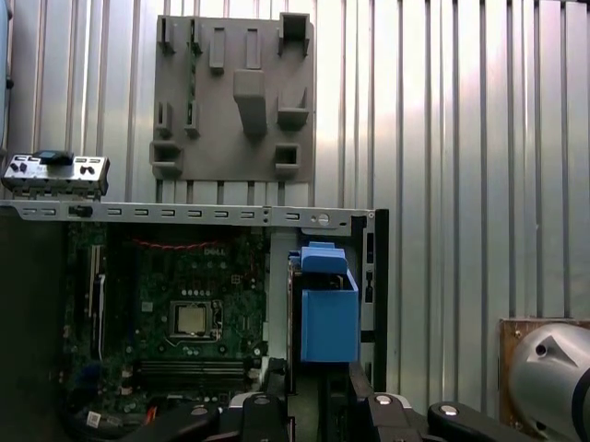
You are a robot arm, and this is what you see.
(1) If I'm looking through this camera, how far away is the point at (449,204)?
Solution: 19.5 in
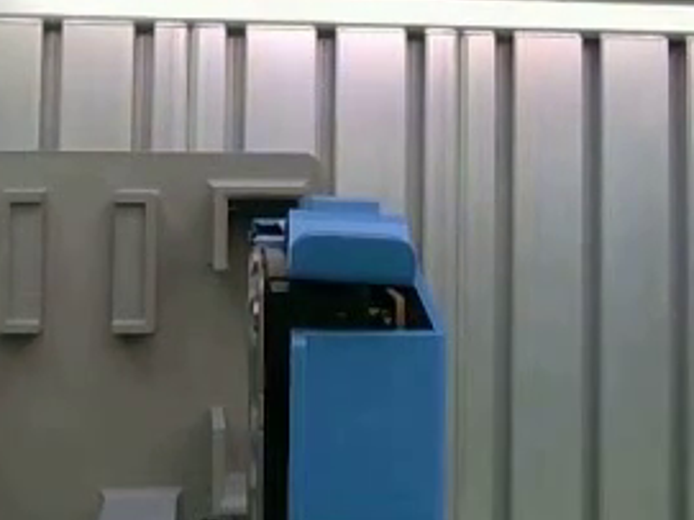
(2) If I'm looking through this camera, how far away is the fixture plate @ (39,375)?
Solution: 16.5 in
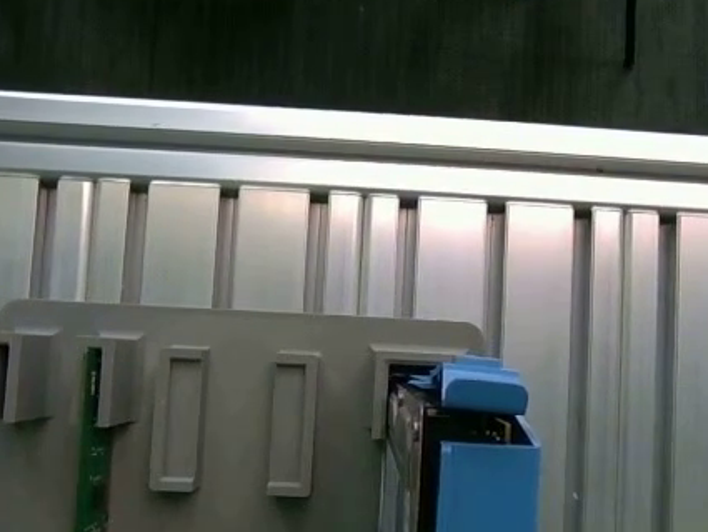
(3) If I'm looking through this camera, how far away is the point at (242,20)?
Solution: 46.8 in
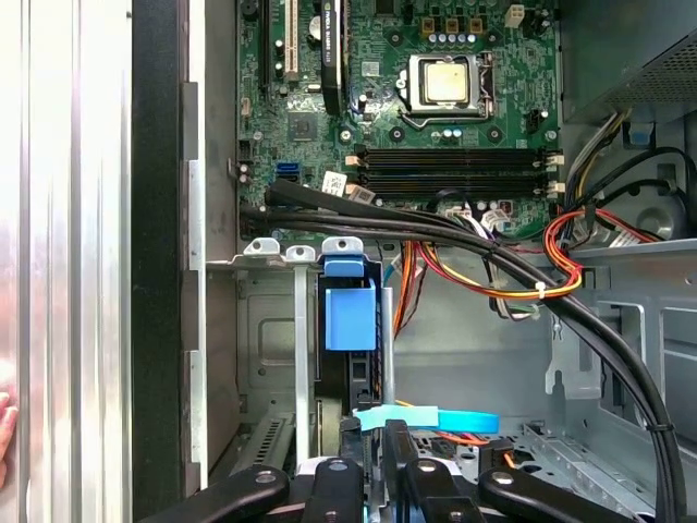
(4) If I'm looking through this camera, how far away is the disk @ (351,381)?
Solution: 7.3 in
